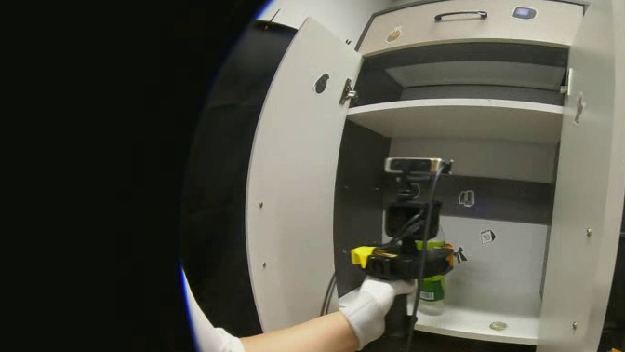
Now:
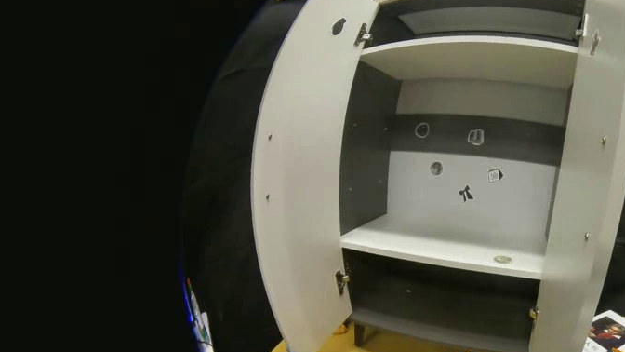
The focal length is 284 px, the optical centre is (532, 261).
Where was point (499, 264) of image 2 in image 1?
[495, 331]
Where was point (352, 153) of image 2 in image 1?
[345, 212]
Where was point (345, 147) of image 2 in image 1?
[336, 208]
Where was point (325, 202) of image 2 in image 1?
[319, 257]
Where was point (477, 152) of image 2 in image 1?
[469, 213]
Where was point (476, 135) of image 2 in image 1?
[467, 196]
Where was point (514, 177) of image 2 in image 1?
[506, 238]
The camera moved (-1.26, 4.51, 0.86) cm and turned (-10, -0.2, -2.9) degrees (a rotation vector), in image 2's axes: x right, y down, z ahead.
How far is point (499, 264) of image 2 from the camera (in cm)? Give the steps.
In image 1: (495, 331)
Lens distortion: too large to triangulate
Depth by eye ~ 48.1 cm
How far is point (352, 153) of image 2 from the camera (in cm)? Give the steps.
In image 1: (345, 212)
Lens distortion: too large to triangulate
Depth by eye ~ 49.0 cm
